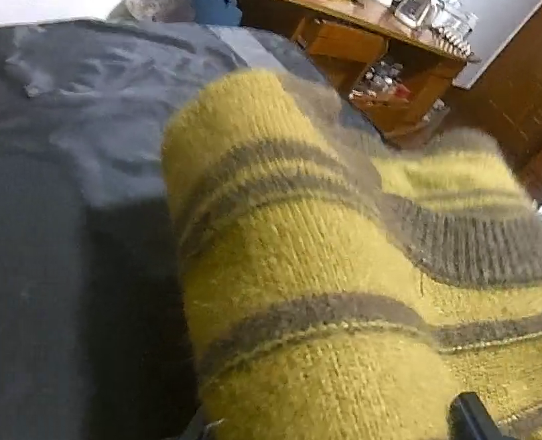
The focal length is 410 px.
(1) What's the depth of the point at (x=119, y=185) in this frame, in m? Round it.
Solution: about 0.20 m
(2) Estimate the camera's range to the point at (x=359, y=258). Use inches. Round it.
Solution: about 4 in
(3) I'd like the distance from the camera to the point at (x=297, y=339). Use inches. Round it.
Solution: about 3 in
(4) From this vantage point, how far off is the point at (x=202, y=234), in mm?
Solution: about 119 mm
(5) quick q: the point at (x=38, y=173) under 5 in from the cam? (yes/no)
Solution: no
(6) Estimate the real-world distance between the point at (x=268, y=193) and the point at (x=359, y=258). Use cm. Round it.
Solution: about 3 cm
